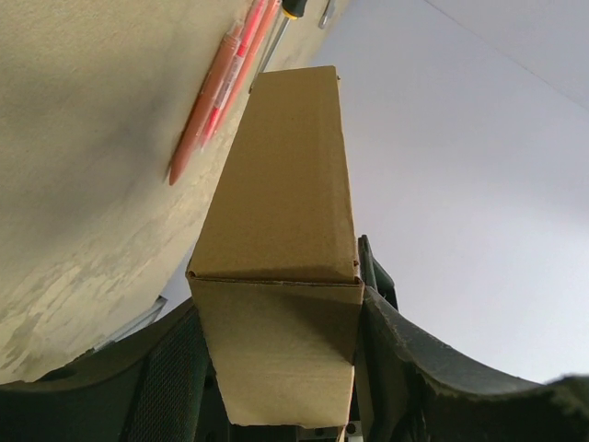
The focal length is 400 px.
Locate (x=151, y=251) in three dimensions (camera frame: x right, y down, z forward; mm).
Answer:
(-162, 35, 452)

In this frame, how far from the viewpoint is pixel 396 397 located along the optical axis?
0.088 metres

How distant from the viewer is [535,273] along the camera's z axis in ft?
2.405

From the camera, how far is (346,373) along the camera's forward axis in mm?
140

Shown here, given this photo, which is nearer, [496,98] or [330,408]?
[330,408]

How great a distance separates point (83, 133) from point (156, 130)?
0.260 ft

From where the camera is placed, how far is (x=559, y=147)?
73.8cm

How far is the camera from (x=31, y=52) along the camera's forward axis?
13.8cm

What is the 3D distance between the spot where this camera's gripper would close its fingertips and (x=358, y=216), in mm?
591

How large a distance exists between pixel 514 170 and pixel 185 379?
0.786 m

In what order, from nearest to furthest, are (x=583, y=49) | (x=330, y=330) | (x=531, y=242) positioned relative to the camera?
(x=330, y=330)
(x=583, y=49)
(x=531, y=242)

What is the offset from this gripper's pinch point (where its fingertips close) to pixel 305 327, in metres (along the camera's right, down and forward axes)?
(0.006, 0.008, -0.025)

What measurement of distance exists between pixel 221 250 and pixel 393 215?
0.643m

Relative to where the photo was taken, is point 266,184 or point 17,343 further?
point 17,343

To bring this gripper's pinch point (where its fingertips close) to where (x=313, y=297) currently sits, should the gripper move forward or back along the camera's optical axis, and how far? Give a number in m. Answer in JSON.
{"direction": "back", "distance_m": 0.034}

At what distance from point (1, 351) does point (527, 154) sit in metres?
0.824

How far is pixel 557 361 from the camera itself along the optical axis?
73.2cm

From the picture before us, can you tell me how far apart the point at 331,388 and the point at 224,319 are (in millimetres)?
53

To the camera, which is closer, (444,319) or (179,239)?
(179,239)

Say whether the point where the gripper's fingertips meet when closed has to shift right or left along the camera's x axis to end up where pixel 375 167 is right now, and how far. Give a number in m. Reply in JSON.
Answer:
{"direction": "right", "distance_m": 0.153}

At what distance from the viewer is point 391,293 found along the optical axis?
0.266 metres

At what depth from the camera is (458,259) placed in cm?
73.1

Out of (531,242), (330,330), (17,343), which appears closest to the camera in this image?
(330,330)

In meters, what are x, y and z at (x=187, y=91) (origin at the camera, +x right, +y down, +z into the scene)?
(-0.074, -0.090, 0.278)

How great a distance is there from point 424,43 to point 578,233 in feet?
1.535

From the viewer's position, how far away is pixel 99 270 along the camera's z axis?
1.084 ft

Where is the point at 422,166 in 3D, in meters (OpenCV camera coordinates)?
(0.240, -0.102, 0.732)
